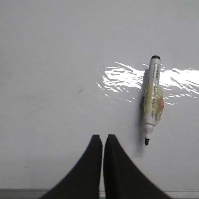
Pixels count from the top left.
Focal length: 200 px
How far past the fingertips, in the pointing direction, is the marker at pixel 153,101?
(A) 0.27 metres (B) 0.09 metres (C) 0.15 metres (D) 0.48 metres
(C)

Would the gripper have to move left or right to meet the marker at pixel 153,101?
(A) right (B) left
(A)

